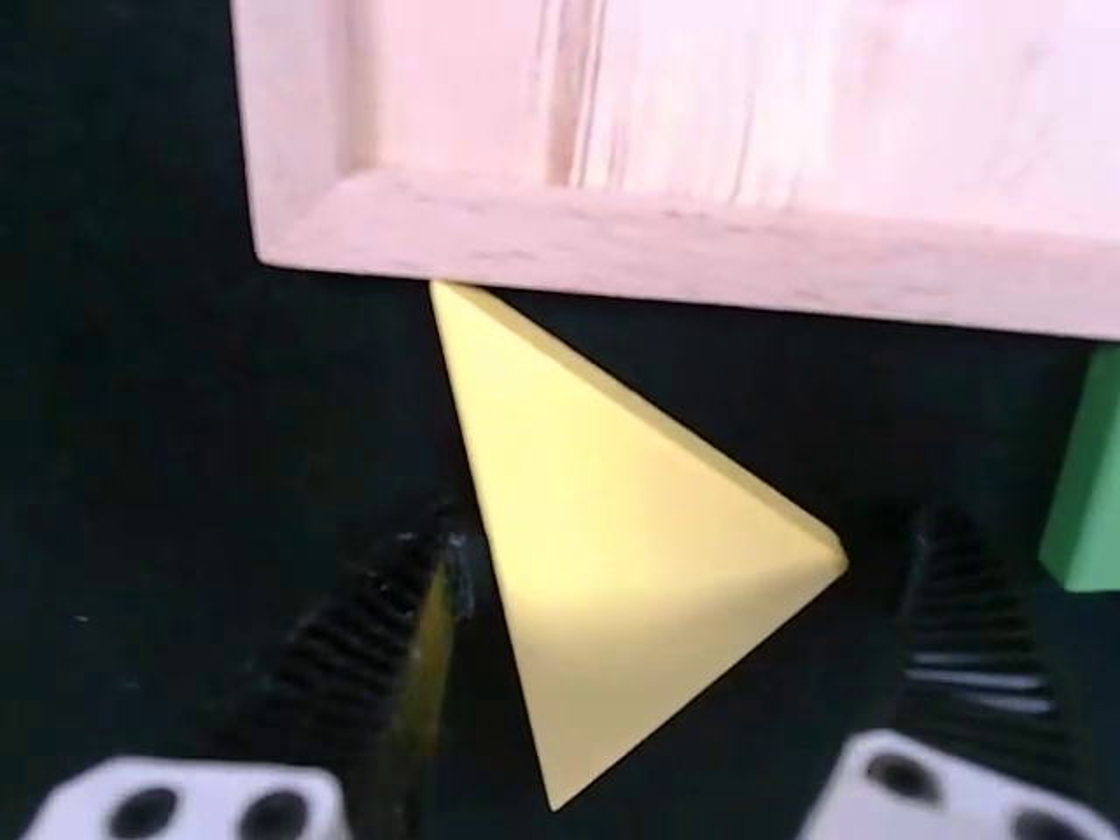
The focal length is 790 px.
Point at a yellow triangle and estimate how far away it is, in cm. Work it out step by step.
Location: (651, 560)
Edge pixels: (490, 547), (763, 483)
Size in the image = sqrt((763 - 490)^2 + (547 - 483)^2) = 280 px
Actual size: about 4.0 cm
Depth = focal length * actual size / size in the image = 790 * 4.0 / 280 = 11.3 cm
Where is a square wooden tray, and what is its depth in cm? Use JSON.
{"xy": [877, 158], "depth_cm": 9.4}
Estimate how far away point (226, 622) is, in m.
0.13
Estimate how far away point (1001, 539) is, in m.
0.12
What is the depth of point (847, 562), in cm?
12.3
